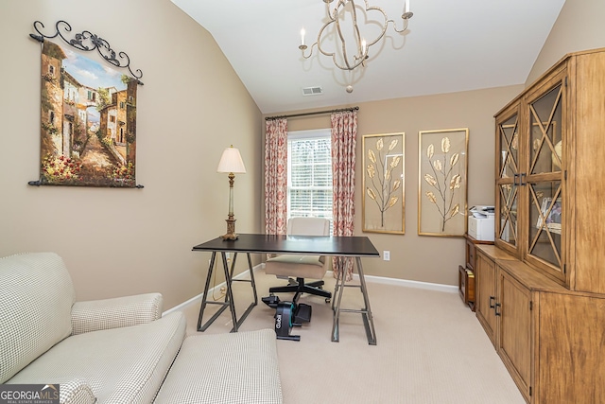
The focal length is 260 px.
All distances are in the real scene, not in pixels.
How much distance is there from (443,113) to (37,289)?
4000mm

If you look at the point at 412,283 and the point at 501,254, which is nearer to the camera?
the point at 501,254

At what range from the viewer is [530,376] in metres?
1.45

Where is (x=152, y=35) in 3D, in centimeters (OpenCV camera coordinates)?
(-136, -151, 234)

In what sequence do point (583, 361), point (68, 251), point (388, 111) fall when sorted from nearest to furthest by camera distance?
point (583, 361) < point (68, 251) < point (388, 111)

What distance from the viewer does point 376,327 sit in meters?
2.38

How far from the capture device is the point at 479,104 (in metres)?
3.17

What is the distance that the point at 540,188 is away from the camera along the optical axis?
1.76 meters

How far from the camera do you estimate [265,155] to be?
13.8 ft

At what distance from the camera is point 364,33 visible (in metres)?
2.74

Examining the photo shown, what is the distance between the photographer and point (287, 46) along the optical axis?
3.04m

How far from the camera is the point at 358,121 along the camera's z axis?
3.74 m

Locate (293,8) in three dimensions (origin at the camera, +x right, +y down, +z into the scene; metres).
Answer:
(-0.09, -1.94, 2.58)

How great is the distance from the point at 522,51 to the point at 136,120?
3.86 meters

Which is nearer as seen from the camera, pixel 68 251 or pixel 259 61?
pixel 68 251

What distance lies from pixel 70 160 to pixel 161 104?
0.95 metres

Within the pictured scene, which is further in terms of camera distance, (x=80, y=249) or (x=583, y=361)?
(x=80, y=249)

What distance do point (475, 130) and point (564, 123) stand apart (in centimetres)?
191

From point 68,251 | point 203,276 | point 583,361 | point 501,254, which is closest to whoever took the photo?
point 583,361

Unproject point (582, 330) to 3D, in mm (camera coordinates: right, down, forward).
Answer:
(1471, 675, 1355)

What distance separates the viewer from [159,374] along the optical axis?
3.50 feet

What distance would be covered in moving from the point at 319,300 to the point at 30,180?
2.67 meters

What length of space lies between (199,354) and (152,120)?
2050 millimetres
